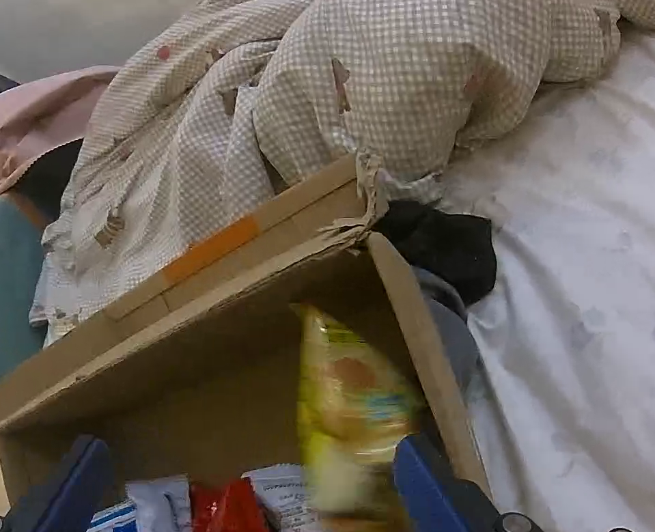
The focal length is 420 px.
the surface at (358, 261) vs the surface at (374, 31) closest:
the surface at (358, 261)
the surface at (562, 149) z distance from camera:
305 mm
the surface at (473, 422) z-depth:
236 mm
